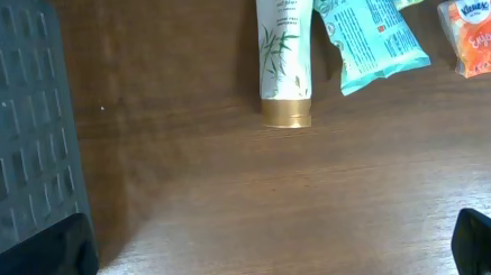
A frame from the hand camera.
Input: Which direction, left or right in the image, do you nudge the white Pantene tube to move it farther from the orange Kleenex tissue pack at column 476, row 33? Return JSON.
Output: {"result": "left"}
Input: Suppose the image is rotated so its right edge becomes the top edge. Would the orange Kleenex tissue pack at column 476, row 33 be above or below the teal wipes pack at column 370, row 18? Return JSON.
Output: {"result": "above"}
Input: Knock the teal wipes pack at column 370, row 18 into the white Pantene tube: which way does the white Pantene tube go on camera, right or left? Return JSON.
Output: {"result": "left"}
